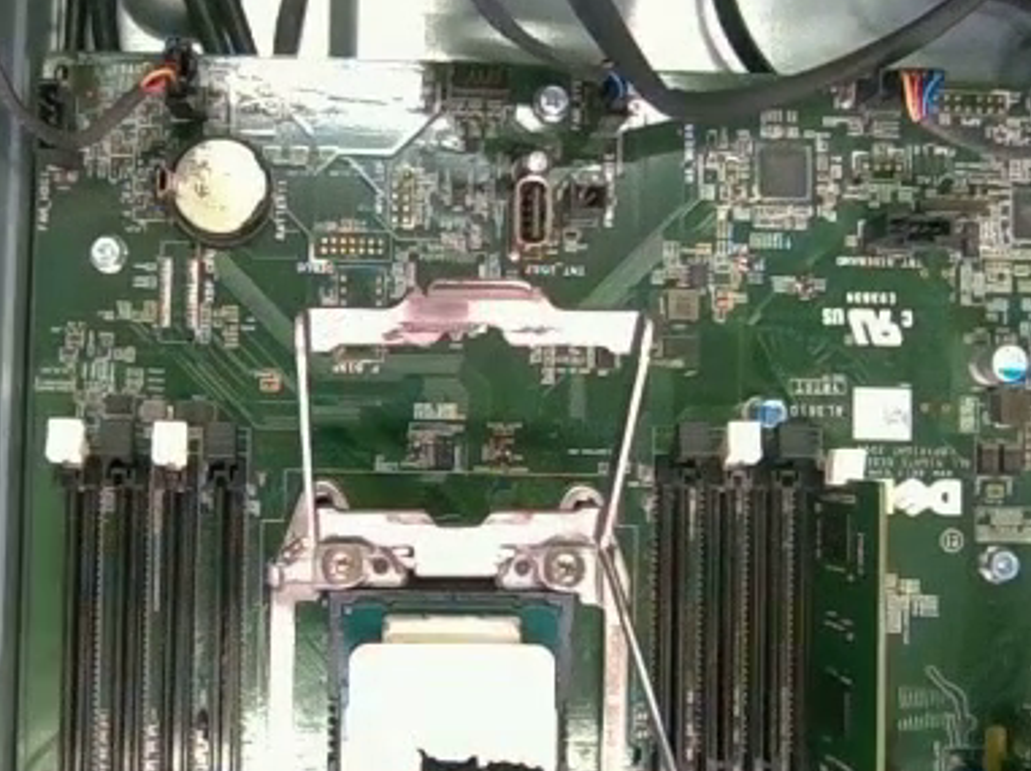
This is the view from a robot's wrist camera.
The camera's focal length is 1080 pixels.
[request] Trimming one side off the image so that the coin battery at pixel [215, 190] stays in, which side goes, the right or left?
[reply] right
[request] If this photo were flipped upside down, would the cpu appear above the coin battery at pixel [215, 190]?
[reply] yes
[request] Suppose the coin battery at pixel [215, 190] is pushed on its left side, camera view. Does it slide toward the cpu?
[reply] yes
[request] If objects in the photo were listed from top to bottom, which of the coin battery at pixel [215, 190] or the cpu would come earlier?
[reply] the coin battery
